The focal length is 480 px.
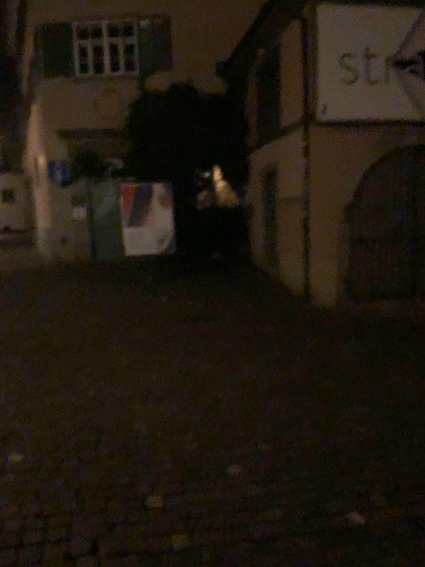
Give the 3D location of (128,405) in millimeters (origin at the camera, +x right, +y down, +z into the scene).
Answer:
(-653, 1005, 3775)

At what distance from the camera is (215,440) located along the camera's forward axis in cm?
328

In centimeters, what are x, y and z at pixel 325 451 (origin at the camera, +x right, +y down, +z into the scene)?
(75, 115, 317)

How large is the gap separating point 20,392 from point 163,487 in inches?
72.2

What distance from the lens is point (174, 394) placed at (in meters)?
4.04

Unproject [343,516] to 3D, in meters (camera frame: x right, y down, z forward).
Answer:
(0.69, 1.25, 2.51)

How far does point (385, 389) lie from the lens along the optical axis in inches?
170

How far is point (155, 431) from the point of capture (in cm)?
336

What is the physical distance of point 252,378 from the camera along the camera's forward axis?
449 cm

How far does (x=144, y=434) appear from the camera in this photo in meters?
3.31

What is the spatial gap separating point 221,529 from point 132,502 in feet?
1.64

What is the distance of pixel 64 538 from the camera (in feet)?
7.31

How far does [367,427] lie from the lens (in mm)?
3549

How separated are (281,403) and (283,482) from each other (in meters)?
1.17

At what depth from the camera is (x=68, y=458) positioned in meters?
2.94
